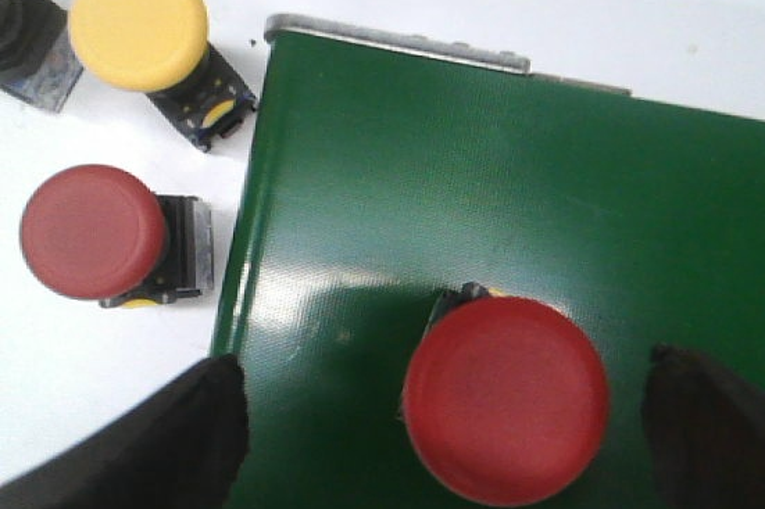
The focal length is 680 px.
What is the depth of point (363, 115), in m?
0.203
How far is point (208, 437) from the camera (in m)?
0.101
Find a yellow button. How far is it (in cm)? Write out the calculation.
Location: (136, 21)
Opposite edges: (70, 25), (207, 25)
Size in the image = 207 − 70 = 137 px
Physical size ≈ 3.8 cm
Distance from the camera = focal length × physical size / size in the image = 680 × 3.8 / 137 = 18.9 cm
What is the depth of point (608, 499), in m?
0.198
